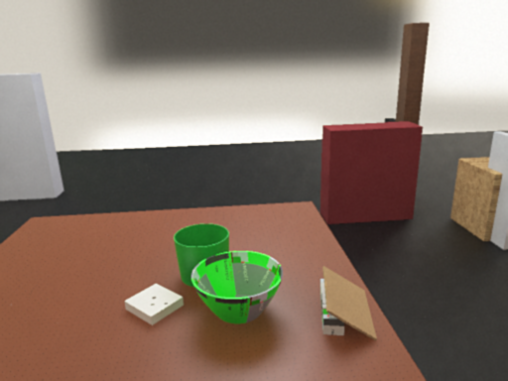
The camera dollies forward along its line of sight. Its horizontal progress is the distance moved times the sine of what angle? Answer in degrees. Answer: 71
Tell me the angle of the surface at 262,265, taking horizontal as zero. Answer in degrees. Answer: 68
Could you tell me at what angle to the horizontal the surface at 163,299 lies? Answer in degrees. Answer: 1
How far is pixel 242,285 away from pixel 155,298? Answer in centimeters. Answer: 16
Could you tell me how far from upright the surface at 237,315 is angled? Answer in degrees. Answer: 29
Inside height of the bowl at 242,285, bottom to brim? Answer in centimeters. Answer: 7
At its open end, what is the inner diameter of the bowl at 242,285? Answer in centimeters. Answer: 15
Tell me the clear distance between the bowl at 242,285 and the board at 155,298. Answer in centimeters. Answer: 4
